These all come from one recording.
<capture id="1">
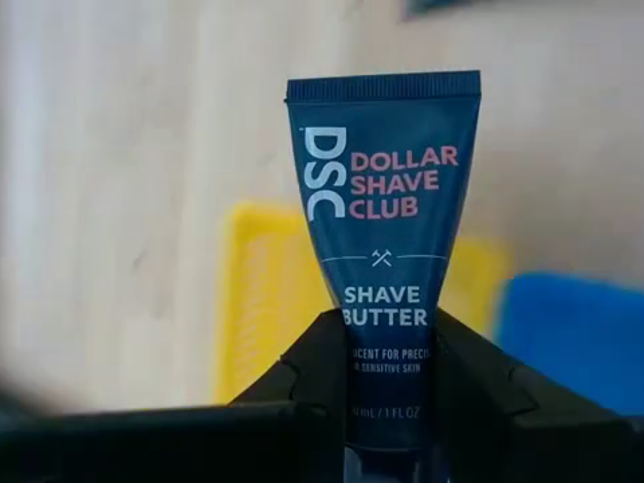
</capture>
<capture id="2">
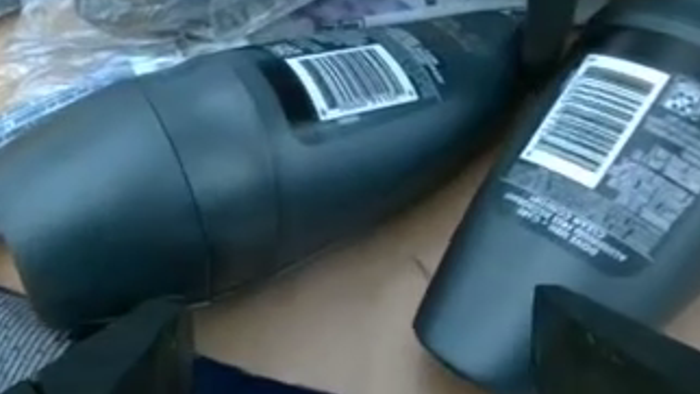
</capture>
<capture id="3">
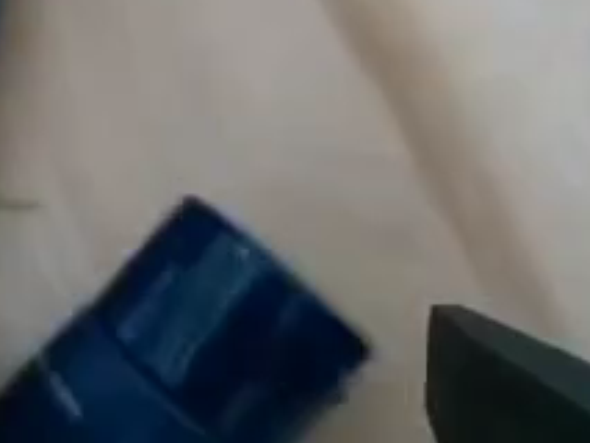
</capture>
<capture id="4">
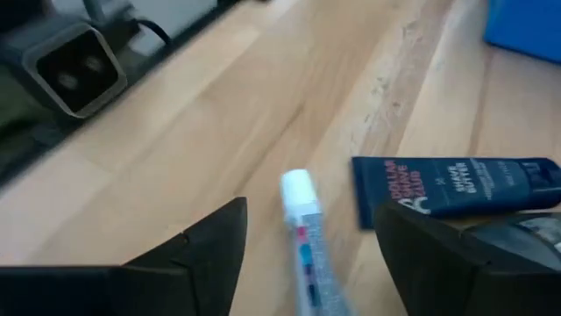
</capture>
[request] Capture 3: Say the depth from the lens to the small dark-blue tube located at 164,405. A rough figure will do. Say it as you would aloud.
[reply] Nine centimetres.
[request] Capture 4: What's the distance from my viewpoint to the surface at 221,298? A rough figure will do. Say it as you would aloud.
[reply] Eight centimetres.
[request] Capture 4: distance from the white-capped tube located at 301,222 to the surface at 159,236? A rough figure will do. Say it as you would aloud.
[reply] Seven centimetres.
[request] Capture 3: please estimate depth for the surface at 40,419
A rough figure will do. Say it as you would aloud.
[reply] Ten centimetres.
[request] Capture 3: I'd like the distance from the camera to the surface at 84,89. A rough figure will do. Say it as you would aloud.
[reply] Thirteen centimetres.
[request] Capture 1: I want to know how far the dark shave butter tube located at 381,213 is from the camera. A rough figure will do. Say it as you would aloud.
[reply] Eight centimetres.
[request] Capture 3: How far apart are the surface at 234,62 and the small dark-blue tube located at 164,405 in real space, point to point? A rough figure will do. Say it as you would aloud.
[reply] Six centimetres.
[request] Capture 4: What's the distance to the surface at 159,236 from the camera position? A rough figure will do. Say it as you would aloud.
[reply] Fifteen centimetres.
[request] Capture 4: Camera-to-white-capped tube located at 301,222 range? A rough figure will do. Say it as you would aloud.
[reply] Thirteen centimetres.
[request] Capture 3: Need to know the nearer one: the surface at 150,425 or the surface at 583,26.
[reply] The surface at 150,425.
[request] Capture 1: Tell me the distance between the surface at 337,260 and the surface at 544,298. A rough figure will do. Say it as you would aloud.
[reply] Fourteen centimetres.
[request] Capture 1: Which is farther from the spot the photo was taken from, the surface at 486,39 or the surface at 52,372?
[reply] The surface at 52,372.
